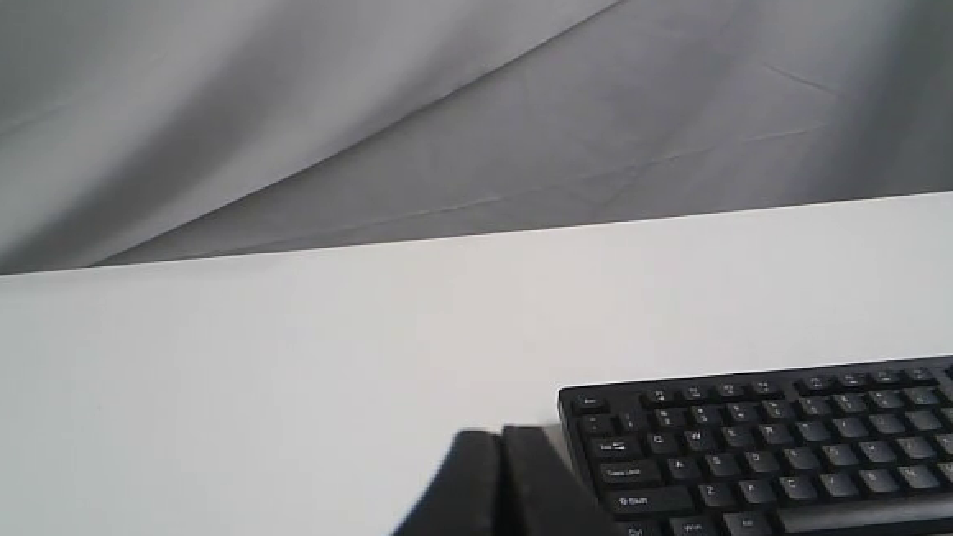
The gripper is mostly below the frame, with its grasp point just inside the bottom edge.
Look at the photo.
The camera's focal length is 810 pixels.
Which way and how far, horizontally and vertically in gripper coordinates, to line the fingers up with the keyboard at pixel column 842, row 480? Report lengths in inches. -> 5.9 inches right, 5.0 inches down
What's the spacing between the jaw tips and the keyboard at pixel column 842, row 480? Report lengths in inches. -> 11.2 inches
